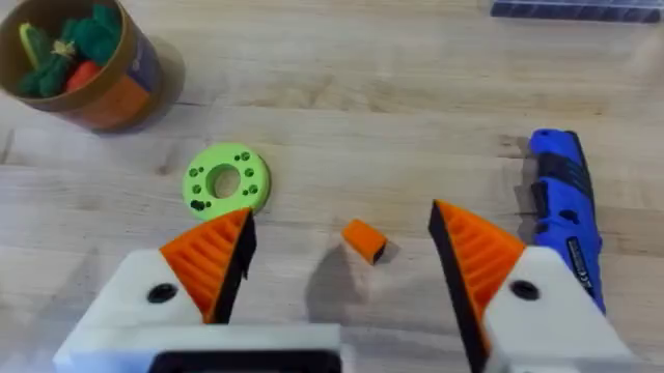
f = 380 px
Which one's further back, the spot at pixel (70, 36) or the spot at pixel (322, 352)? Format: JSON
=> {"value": "spot at pixel (70, 36)"}
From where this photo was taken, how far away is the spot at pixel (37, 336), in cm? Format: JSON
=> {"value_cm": 39.0}
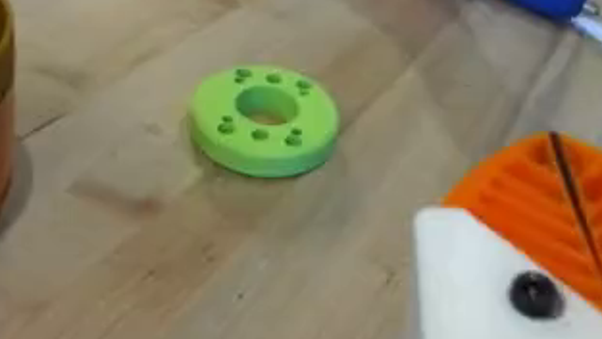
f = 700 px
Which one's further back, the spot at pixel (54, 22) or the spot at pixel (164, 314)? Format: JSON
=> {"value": "spot at pixel (54, 22)"}
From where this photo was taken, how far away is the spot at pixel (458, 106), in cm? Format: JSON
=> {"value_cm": 49.1}
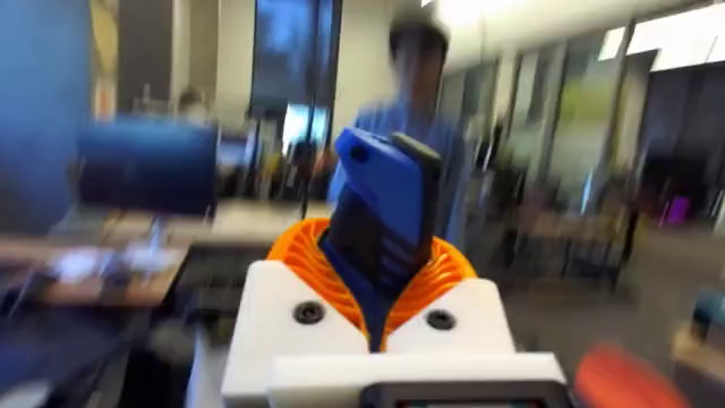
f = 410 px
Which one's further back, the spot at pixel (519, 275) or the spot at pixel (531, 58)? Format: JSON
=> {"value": "spot at pixel (531, 58)"}
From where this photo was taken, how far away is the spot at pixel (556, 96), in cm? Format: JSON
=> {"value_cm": 528.3}
